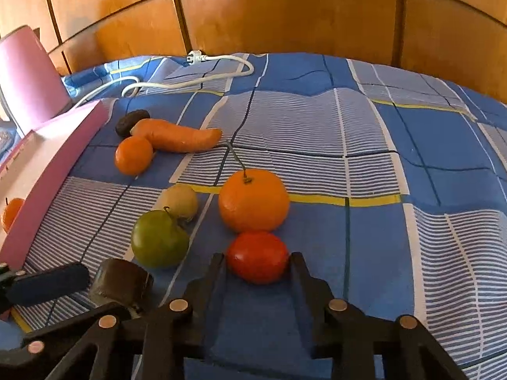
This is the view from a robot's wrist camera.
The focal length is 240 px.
Q1. If you kept only the pixel columns with index above width / 2, would the carrot still be visible?
A1. No.

Q2. Pushing the orange at (252, 204) over toward the carrot: left or right, camera view?
A2. Left.

Q3. A tray lid slides in from the camera's right side. Which is hidden first: the dark round fruit at (126, 123) or the orange at (252, 204)?
A3. The orange.

Q4. If this photo is mirrored horizontally, which side of the dark round fruit at (126, 123) will the red tomato at (257, 257) be on, left or right?
A4. Left.

Q5. Sorting objects by depth in ascending order, with depth measured from the camera, which comes first, the red tomato at (257, 257) or the carrot?
A5. The red tomato.

Q6. Which wording, closer to or farther from, turns 'the carrot is ___ the lens than the orange at (252, 204)' into an incorrect statement?
A6. Closer to.

